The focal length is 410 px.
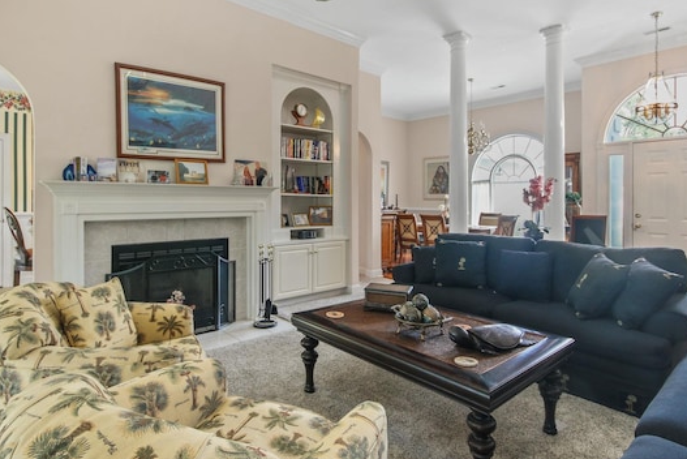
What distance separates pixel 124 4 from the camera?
11.0 feet

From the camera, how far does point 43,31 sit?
3012 millimetres

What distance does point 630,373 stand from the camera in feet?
7.49

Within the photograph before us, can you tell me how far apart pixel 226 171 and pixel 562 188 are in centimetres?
372

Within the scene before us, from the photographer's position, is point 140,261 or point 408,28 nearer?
point 140,261

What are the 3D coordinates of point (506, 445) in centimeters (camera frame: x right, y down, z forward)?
(79, 104, 200)

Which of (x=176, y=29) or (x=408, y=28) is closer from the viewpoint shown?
(x=176, y=29)

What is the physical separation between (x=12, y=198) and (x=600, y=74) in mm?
8426

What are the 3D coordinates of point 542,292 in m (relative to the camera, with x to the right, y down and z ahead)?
(1.52, 0.48, 3.09)

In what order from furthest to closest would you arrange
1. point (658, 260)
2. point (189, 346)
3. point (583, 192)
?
point (583, 192) → point (658, 260) → point (189, 346)

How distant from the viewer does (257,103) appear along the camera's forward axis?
164 inches

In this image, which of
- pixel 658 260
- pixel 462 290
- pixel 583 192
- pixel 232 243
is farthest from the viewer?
pixel 583 192

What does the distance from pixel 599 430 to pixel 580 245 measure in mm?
1483

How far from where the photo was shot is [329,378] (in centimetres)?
275

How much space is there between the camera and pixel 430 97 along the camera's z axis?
25.6 ft

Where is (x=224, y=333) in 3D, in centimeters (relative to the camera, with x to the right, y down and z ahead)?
(-109, 95, 380)

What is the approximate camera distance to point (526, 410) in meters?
2.33

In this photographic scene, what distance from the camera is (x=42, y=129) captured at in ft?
9.99

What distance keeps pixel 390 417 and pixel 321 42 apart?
4.09m

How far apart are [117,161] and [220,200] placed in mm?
900

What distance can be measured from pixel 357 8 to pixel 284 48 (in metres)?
0.89

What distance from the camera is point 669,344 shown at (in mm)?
2211

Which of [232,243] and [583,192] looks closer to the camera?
[232,243]
